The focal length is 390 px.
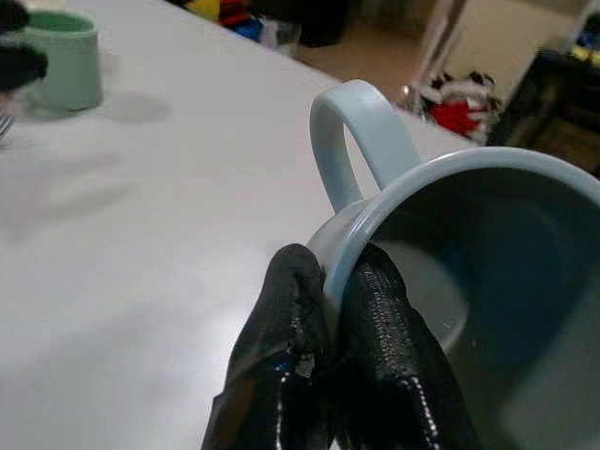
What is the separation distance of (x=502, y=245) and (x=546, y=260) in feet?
0.046

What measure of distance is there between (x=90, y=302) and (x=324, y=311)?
0.767 feet

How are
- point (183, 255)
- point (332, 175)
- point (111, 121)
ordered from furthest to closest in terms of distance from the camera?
point (111, 121) > point (183, 255) > point (332, 175)

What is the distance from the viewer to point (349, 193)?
0.464 ft

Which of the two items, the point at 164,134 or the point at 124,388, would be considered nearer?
the point at 124,388

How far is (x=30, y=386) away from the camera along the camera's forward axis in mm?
210

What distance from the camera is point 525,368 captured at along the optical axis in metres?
0.124

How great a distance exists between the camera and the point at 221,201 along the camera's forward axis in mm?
361

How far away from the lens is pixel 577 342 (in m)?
0.113

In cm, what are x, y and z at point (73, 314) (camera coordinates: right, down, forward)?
(-14.4, 5.7, 24.7)

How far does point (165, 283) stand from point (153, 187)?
0.372ft

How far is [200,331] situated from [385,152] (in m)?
0.204

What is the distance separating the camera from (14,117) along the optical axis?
38.0 cm

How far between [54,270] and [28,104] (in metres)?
0.232

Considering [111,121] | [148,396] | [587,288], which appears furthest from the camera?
[111,121]

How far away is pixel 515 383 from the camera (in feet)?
0.410

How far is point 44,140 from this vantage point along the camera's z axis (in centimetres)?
36.7

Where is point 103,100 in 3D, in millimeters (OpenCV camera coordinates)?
(-224, -142, 442)

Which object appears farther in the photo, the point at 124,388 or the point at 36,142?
the point at 36,142

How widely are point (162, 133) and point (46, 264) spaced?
0.200 m

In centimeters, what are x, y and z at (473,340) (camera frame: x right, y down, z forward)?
(6.3, 4.2, 14.2)

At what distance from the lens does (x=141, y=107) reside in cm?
45.2

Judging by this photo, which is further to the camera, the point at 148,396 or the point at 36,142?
the point at 36,142
